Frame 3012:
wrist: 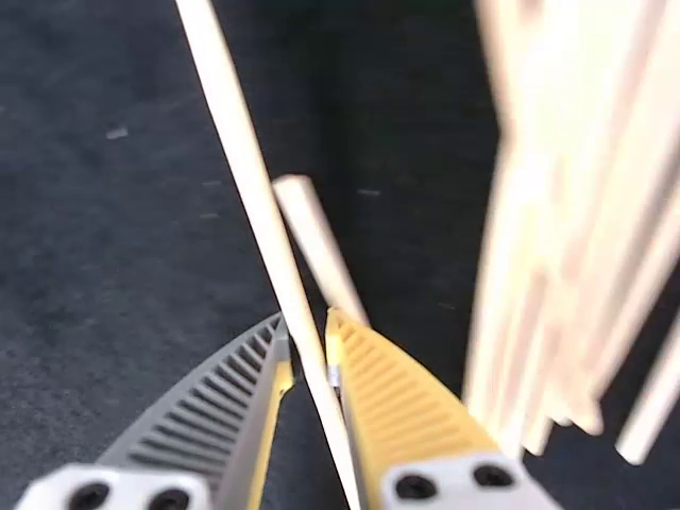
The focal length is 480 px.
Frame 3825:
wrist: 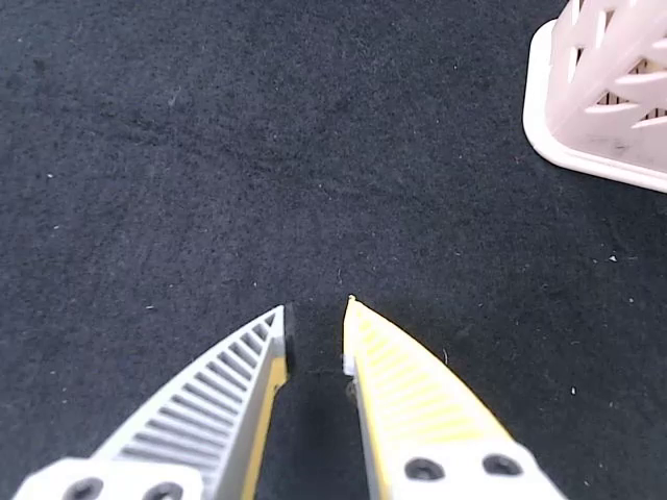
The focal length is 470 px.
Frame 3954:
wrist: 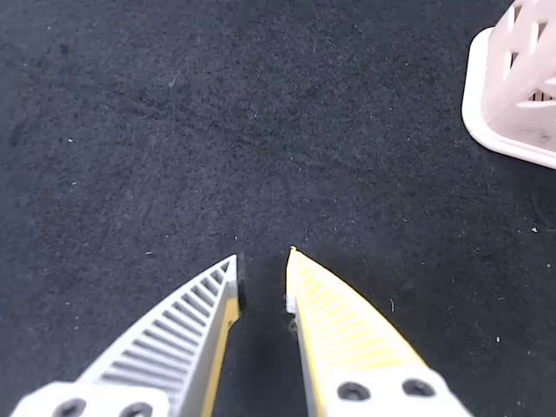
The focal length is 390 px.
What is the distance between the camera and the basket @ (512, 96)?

156 mm

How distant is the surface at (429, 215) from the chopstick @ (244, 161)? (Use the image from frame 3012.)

45 mm

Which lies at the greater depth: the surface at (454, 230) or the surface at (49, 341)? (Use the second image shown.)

the surface at (454, 230)

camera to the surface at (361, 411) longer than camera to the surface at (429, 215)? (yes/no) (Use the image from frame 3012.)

no

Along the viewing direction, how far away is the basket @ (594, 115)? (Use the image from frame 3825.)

156 mm

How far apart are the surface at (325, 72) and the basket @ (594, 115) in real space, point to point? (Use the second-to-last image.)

95 mm

